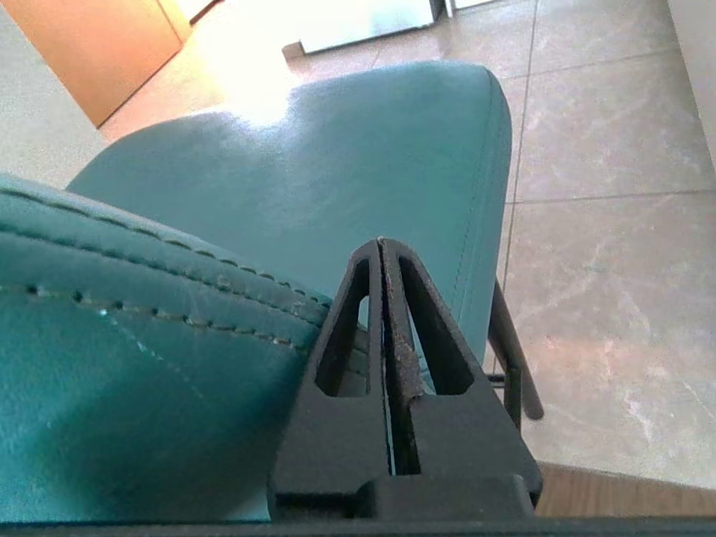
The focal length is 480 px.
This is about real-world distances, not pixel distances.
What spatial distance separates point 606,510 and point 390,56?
1.773 metres

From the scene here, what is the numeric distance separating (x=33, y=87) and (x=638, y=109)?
1.518m

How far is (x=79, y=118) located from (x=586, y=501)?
1394mm

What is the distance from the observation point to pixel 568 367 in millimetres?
842

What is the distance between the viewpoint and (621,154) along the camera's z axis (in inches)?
46.11

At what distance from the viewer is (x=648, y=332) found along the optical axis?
33.18 inches

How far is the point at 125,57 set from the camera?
8.517ft

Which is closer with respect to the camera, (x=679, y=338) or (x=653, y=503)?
(x=653, y=503)

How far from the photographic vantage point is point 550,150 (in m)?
1.265

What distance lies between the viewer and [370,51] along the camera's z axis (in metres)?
2.064

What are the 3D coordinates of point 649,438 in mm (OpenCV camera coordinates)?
(430, 252, 725)

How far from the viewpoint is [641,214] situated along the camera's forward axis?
1.030 metres

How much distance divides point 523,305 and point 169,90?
7.868 feet

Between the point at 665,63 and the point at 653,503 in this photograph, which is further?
the point at 665,63

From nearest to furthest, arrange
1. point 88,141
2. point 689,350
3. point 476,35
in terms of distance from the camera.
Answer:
point 689,350, point 88,141, point 476,35

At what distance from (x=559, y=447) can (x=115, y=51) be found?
2829mm

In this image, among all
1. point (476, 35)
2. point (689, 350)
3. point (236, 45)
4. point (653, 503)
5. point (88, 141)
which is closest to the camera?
point (653, 503)

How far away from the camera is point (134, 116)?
2469 mm

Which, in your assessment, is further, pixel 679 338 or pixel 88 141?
pixel 88 141

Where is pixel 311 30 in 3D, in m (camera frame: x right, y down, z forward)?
(-0.215, -1.080, 2.170)

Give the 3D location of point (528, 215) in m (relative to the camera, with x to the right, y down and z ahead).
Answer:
(0.392, -0.122, 1.128)

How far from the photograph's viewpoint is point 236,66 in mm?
2507

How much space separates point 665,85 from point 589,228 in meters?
0.571
